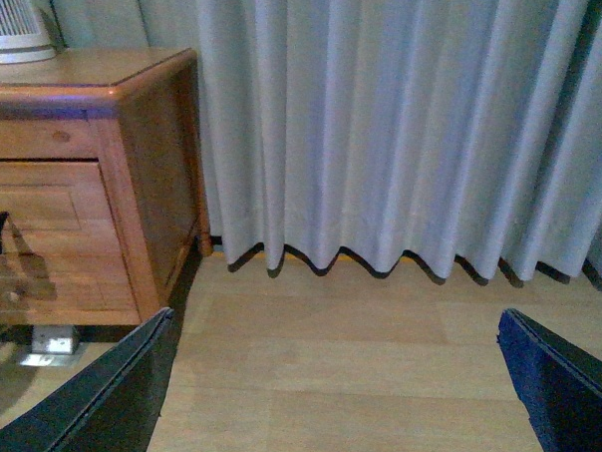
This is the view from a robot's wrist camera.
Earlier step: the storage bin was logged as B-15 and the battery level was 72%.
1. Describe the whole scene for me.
A long, pale grey-blue curtain hangs in folds across the back of the scene, above a pale wood-look floor. On the left stands a brown wooden piece of furniture with a white object on top, partly out of view. Two dark blue gripper fingers reach in from the lower left and lower right.
2. Say the depth of the pale wooden floor at (363, 369). Roughly is fine.
29 in
3. camera to the grey pleated curtain at (383, 120) distance pls
Roughly is fine.
32 in
4. I need to know which is nearer the camera, point (324, 400) or point (98, 164).
point (98, 164)
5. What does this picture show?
It shows a room with a pale floor, a hanging curtain and a wooden piece of furniture, seen between two dark blue gripper fingers.
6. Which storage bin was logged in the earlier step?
The storage bin was logged as B-15.
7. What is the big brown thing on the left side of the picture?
It is a wooden piece of furniture that looks like a cabinet or desk.
